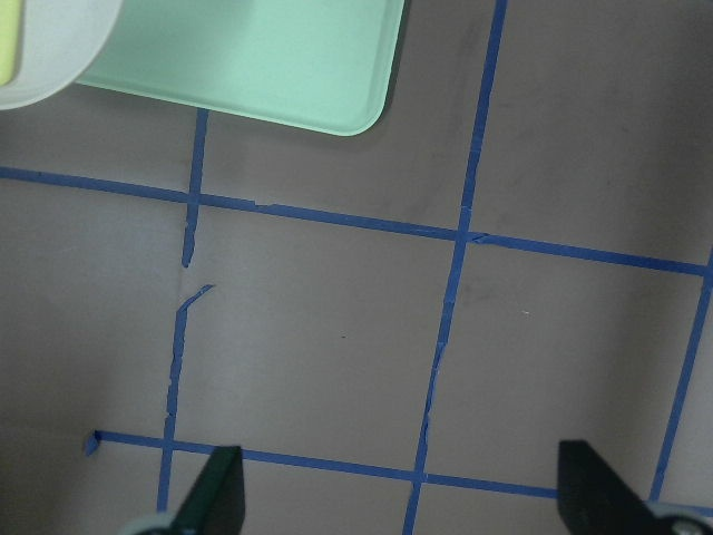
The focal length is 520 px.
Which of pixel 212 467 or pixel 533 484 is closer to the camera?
pixel 212 467

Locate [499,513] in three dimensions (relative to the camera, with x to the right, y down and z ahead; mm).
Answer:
(137, 235, 498)

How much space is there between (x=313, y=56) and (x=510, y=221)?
22.4 cm

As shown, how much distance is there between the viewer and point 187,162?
17.87 inches

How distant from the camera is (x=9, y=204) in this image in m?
0.456

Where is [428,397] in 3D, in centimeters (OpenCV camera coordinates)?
(6.6, 11.9, 48.2)

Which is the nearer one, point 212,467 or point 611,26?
point 212,467

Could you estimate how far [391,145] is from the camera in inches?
17.89

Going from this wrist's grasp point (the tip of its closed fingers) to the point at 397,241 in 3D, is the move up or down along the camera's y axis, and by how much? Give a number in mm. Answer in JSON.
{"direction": "up", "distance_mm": 83}

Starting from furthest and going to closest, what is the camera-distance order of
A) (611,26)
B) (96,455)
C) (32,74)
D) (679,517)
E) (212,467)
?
(96,455), (611,26), (32,74), (212,467), (679,517)

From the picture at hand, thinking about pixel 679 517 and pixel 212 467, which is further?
pixel 212 467

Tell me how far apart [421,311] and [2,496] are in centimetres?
43.3

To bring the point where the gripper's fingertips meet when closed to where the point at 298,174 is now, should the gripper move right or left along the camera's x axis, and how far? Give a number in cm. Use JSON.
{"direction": "left", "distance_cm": 6.5}

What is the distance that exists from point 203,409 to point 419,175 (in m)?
0.292

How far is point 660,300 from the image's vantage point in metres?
0.475

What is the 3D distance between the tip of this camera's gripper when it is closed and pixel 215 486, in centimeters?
6.0

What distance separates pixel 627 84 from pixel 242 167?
34.5cm

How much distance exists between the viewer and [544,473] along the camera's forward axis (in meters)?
0.493

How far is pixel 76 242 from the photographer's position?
460 millimetres

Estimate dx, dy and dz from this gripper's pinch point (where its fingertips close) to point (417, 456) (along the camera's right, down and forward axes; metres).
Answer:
(0.044, 0.119, 0.328)

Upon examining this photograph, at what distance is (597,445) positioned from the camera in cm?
49.1

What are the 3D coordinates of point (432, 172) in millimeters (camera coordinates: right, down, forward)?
(66, -86, 458)

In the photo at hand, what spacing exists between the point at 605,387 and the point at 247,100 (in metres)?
0.417

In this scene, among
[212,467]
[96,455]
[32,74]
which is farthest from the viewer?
[96,455]

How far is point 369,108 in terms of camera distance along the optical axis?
0.446m

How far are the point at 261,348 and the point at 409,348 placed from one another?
13.6 centimetres

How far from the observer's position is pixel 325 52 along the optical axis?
441 mm
